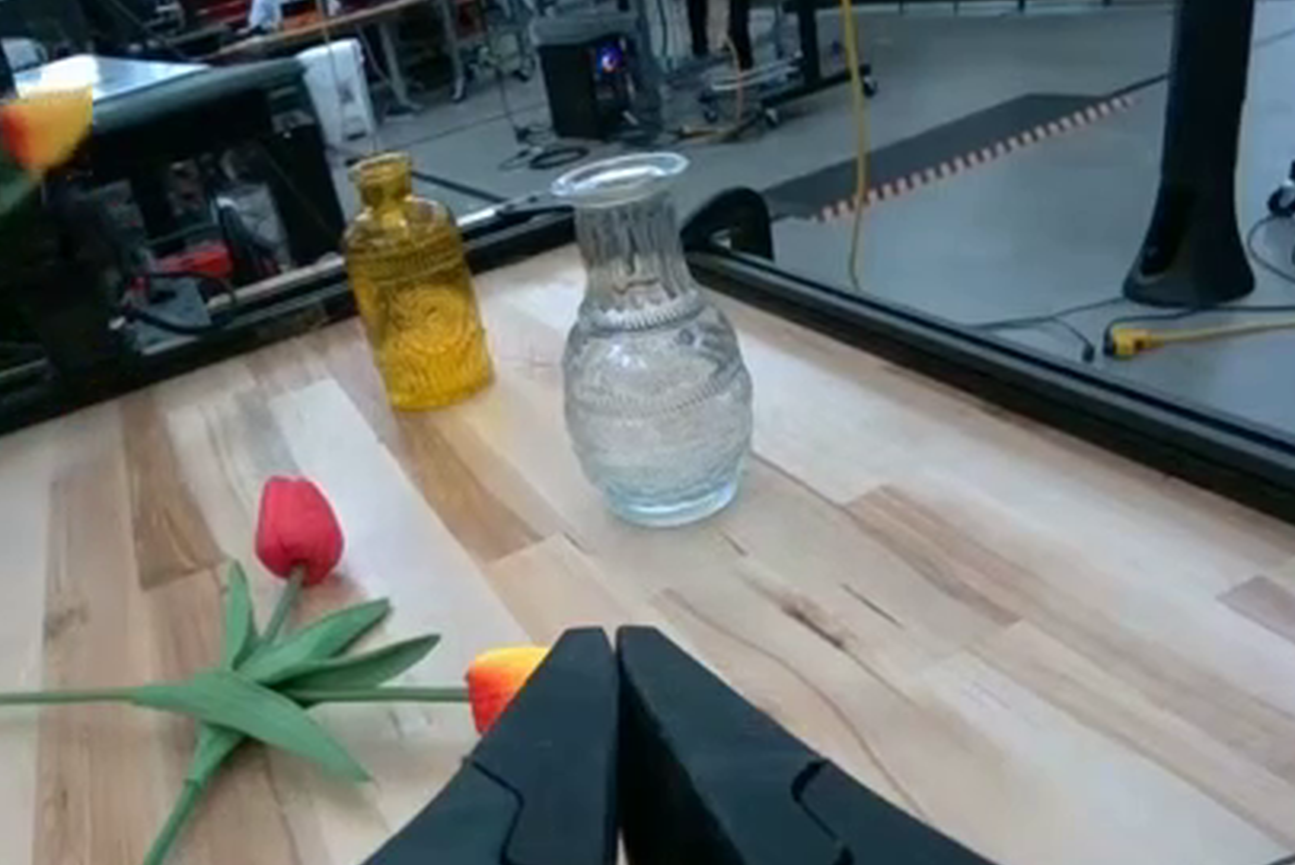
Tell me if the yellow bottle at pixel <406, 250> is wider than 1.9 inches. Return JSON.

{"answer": true}

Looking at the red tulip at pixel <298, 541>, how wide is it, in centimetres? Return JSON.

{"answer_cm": 3.2}

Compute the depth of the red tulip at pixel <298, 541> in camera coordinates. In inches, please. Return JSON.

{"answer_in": 16.0}

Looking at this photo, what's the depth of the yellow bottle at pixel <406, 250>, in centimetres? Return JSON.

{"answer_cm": 52.6}

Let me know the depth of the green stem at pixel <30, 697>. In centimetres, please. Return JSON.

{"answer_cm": 39.1}

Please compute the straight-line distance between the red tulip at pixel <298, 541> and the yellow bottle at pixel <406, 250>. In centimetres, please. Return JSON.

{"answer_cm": 18.9}

